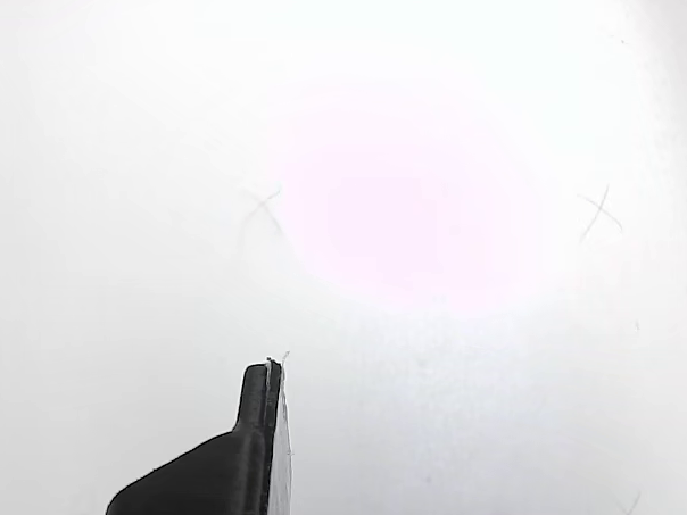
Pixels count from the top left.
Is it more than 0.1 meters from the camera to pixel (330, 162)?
Yes
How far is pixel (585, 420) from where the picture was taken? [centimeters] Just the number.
21.0
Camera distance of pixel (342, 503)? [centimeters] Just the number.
19.9
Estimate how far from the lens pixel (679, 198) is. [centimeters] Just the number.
23.8
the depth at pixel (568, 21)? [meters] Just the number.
0.264
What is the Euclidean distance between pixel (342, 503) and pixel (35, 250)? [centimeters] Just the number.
11.7
